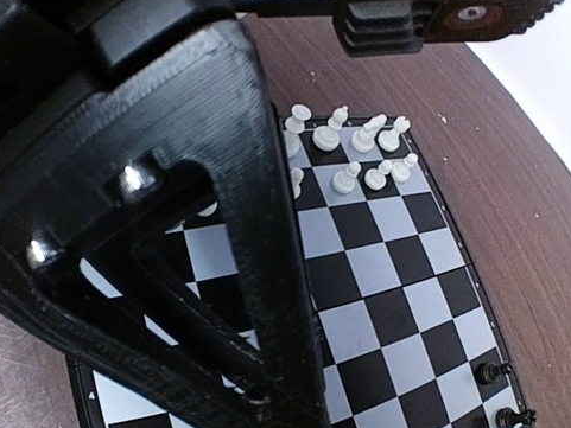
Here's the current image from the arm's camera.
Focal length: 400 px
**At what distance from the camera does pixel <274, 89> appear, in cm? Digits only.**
32.7

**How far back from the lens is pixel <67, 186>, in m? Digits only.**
0.054

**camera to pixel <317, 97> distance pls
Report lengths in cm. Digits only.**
33.7

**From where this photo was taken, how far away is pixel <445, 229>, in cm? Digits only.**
28.8

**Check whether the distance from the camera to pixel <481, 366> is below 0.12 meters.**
nope

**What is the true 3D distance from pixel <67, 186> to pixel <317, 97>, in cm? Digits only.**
30.5

